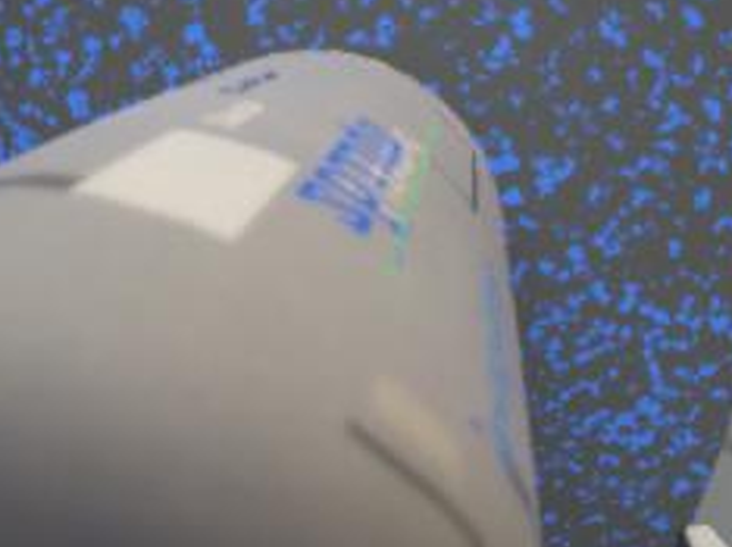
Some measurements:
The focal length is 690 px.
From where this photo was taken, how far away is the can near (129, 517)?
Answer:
Estimated at 1.9 centimetres.
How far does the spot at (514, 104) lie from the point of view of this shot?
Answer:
Its depth is about 11.3 centimetres.
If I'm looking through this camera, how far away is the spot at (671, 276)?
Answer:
12.0 centimetres or so.
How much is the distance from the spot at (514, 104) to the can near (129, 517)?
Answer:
I'd say 10.5 centimetres.
